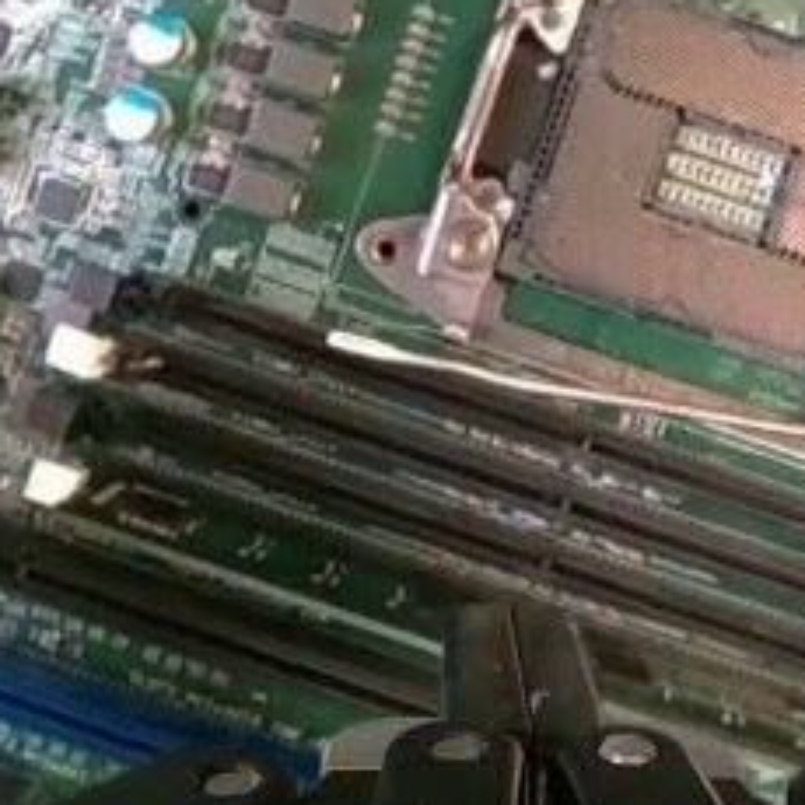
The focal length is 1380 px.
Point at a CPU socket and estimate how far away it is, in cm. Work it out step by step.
Pixel: (726, 180)
Edge pixels: (674, 320), (765, 34)
Size in pixels = √((765 - 674)² + (320 - 34)²) = 300 px
Real size ≈ 4.8 cm
Depth = focal length × real size / size in pixels = 1380 × 4.8 / 300 = 22.1 cm
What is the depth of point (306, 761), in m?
0.229
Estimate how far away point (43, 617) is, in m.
0.230
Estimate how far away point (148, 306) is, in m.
0.213
